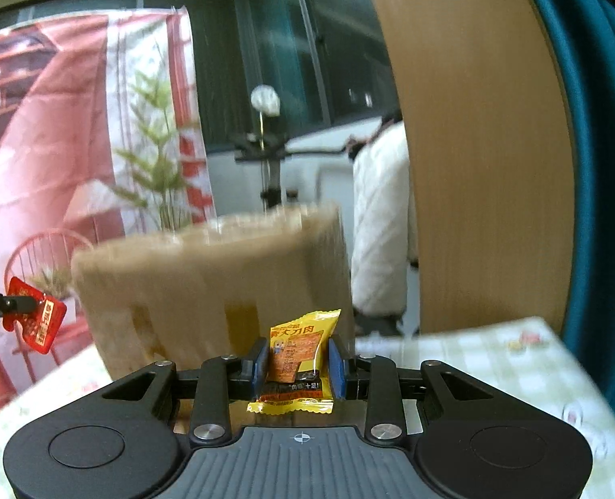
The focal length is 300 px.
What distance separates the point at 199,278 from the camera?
219mm

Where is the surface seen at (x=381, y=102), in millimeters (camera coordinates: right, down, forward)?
(352, -706, 1282)

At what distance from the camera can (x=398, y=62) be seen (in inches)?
18.80

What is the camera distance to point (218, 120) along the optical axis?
1675 mm

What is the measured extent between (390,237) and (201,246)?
60.5 centimetres

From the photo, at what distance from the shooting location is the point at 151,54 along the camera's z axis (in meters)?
0.93

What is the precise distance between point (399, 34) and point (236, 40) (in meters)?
1.75

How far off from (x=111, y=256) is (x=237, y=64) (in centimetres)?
195.9

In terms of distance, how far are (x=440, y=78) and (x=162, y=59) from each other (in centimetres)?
110.6

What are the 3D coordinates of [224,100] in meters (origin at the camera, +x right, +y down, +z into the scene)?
(-0.517, -0.953, 1.688)

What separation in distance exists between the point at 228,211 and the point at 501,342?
5.063 ft

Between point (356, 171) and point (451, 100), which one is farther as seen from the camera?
point (356, 171)

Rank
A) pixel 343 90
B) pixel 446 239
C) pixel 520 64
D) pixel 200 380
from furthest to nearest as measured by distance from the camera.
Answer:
1. pixel 343 90
2. pixel 446 239
3. pixel 520 64
4. pixel 200 380

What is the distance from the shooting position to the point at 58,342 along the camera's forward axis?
75.0cm

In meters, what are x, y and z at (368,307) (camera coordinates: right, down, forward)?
(0.172, 0.163, 0.828)

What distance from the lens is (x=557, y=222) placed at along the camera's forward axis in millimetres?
364

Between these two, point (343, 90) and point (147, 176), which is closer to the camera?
point (147, 176)

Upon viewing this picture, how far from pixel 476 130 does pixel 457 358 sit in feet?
1.21

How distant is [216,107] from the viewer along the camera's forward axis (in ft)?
5.44

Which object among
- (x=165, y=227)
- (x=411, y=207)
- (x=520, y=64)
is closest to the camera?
(x=520, y=64)

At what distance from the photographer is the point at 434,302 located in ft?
1.87

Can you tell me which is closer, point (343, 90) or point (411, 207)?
point (411, 207)

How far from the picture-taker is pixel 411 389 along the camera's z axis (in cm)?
8.3
